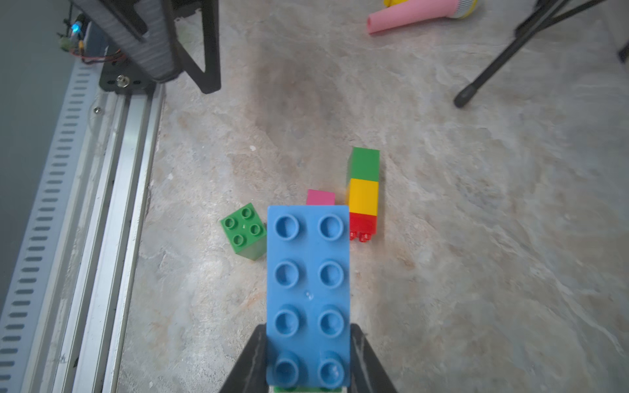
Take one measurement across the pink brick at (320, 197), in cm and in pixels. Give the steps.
True size ≈ 3.2 cm
Edge pixels: (307, 197), (334, 197)
Size in the image = 334 − 307 = 27 px
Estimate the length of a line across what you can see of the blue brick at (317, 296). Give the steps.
True size ≈ 3.2 cm
Edge pixels: (267, 296), (349, 296)
Size in the image = 349 − 267 = 82 px
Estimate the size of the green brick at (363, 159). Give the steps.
True size ≈ 3.8 cm
Edge pixels: (362, 179), (364, 148)
Size in the image = √((364 − 362)² + (179 − 148)²) = 31 px
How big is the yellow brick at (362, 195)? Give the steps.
True size ≈ 3.7 cm
Edge pixels: (360, 213), (365, 180)
Size in the image = √((365 − 360)² + (213 − 180)²) = 33 px
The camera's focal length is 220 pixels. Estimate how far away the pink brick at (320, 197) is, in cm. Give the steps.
Distance = focal length × true size ÷ size in the image = 220 × 3.2 ÷ 27 = 26.1 cm
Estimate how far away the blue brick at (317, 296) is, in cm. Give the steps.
Distance = focal length × true size ÷ size in the image = 220 × 3.2 ÷ 82 = 8.6 cm
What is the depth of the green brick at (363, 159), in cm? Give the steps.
Distance = focal length × true size ÷ size in the image = 220 × 3.8 ÷ 31 = 27.0 cm
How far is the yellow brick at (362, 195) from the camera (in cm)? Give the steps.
Distance = focal length × true size ÷ size in the image = 220 × 3.7 ÷ 33 = 24.7 cm
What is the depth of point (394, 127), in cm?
32.4
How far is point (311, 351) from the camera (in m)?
0.08
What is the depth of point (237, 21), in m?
0.37
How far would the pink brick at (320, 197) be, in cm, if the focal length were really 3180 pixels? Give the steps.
Distance = focal length × true size ÷ size in the image = 3180 × 3.2 ÷ 27 = 376.9 cm
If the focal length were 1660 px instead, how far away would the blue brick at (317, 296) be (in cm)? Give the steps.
Distance = focal length × true size ÷ size in the image = 1660 × 3.2 ÷ 82 = 64.8 cm
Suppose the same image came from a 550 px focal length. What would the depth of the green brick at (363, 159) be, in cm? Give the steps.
Distance = focal length × true size ÷ size in the image = 550 × 3.8 ÷ 31 = 67.4 cm
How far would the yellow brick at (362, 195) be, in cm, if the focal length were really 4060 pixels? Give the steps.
Distance = focal length × true size ÷ size in the image = 4060 × 3.7 ÷ 33 = 455.2 cm
